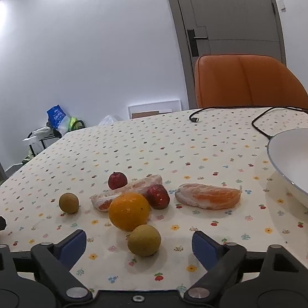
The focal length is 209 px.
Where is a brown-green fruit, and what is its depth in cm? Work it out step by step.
Pixel: (143, 240)
Opposite edges: (133, 253), (156, 229)
Size in the image = sqrt((156 - 133)^2 + (253 - 229)^2) = 33 px
True size ≈ 2.7 cm
Distance from the camera = focal length * true size / size in the image = 209 * 2.7 / 33 = 17.1 cm
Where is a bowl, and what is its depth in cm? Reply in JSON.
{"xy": [299, 172], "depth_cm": 20.1}
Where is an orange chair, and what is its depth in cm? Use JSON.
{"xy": [250, 82], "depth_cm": 58.0}
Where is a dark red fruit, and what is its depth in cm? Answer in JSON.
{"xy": [159, 196], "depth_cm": 20.9}
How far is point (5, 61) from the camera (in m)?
1.633
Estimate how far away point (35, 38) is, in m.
1.461
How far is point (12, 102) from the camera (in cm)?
190.5
